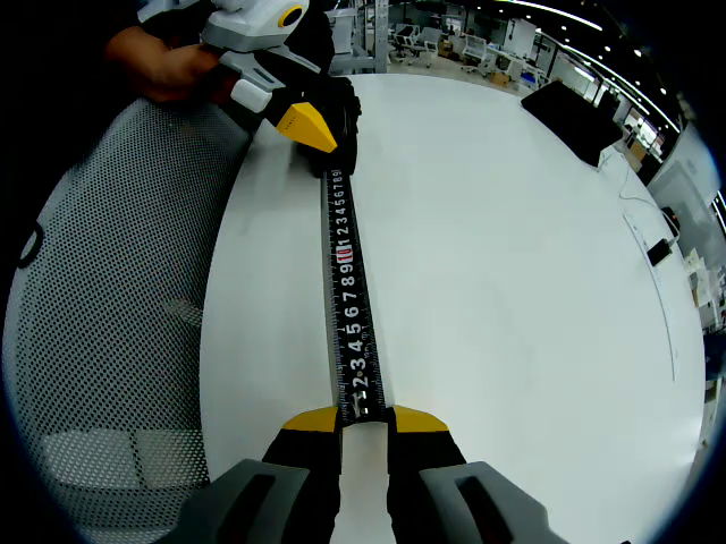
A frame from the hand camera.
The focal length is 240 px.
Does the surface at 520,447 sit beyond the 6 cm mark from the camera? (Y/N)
Y
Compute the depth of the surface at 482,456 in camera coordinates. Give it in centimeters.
about 11.0 cm
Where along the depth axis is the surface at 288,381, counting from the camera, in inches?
about 5.2 in
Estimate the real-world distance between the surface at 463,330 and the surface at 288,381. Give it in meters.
about 0.114 m
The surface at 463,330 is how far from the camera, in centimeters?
about 14.5 cm
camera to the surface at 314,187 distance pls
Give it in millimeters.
about 198 mm
